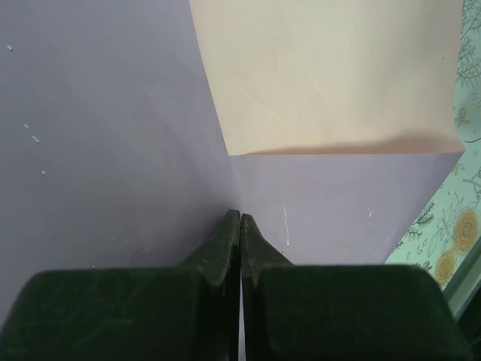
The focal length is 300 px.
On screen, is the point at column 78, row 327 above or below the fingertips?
In the 2D image, the point at column 78, row 327 is below the fingertips.
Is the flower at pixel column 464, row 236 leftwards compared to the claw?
No.
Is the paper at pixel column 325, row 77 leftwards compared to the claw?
No.
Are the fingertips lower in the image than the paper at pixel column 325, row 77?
Yes.
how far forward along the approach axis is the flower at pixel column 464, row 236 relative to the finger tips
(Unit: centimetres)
5.0 cm.
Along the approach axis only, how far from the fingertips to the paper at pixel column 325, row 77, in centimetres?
That'd be 7.9 cm.
